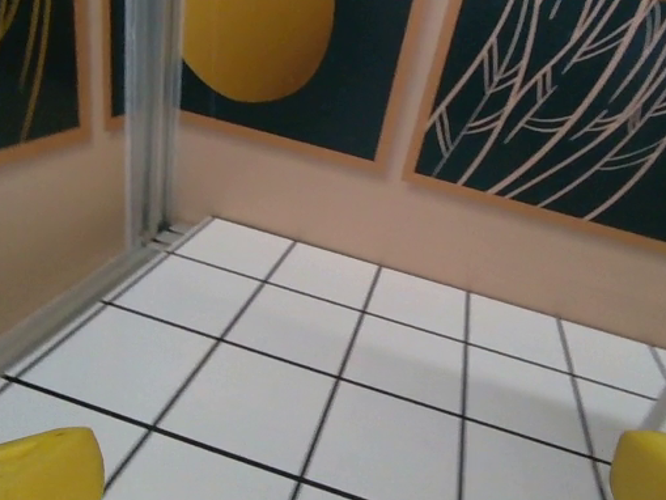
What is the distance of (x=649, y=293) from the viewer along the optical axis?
1.695 feet

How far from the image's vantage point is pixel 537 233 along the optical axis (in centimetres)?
52.1

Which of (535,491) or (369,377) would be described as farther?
(369,377)

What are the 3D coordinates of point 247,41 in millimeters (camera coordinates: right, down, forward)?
(-83, -204, 514)

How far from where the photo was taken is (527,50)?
1.500 ft

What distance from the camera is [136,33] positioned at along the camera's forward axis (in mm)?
493

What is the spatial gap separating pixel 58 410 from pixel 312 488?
16.7cm

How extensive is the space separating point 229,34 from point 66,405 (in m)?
0.367

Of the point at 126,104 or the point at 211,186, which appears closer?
the point at 126,104

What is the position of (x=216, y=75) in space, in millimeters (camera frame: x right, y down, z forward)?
(-118, -177, 534)

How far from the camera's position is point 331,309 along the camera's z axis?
1.581ft

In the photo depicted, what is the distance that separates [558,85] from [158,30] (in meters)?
0.376

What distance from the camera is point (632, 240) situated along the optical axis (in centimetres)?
50.0

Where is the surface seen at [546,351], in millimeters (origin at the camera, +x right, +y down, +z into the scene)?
(205, 97, 487)

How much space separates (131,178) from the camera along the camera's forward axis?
1.827 ft

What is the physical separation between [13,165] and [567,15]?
0.467 metres

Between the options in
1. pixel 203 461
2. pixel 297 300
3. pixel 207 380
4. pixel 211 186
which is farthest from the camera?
pixel 211 186

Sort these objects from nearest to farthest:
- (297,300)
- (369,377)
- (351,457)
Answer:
(351,457) < (369,377) < (297,300)

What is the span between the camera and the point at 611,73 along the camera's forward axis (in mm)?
449

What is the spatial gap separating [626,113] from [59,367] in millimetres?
506

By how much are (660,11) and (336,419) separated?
0.420 m

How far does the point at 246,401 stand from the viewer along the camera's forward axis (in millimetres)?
361

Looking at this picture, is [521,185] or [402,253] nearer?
[521,185]
